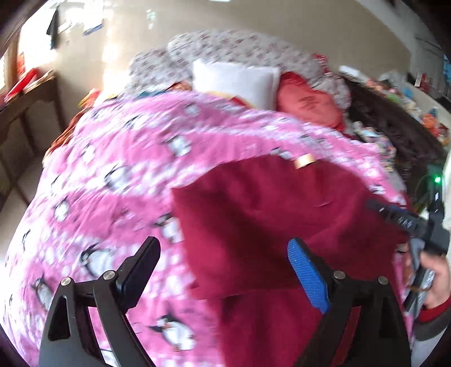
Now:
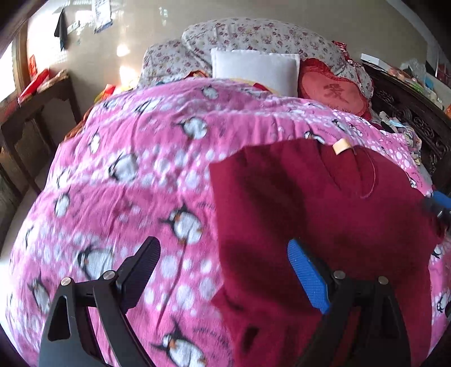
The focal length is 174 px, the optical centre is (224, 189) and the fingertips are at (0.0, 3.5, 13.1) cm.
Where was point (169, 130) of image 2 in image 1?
[157, 147]
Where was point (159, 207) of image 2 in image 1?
[151, 212]
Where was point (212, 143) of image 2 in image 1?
[193, 159]
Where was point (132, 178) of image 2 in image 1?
[126, 187]
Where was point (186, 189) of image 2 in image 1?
[172, 198]
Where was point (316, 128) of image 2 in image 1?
[285, 144]
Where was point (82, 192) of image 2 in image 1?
[80, 199]
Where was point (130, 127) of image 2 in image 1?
[122, 141]
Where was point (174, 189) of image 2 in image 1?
[162, 198]
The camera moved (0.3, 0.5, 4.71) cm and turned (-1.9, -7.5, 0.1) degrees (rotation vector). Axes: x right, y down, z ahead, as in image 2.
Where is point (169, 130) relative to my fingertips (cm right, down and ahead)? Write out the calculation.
Match in image 1: (157, 147)
Lens distortion: too large to triangulate
Depth by eye ≈ 21.9 cm
Right of the camera ≈ -7.4 cm
Down from the camera ≈ -8.1 cm
From the fingertips = (right, down, depth) − fingertips = (-7.4, -8.1, 21.9) − (0.0, 3.5, 13.1) = (-7.4, -11.6, 8.8) cm
Between the fingers? no
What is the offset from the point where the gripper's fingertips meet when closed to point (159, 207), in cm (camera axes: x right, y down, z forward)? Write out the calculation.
Match in image 1: (151, 212)
Lens distortion: too large to triangulate
Depth by eye ≈ 19.6 cm
Right of the camera ≈ -7.6 cm
Down from the camera ≈ 2.1 cm
From the fingertips = (right, down, depth) − fingertips = (-7.6, 2.1, 19.6) − (0.0, 3.5, 13.1) = (-7.6, -1.4, 6.5) cm
Between the fingers? no
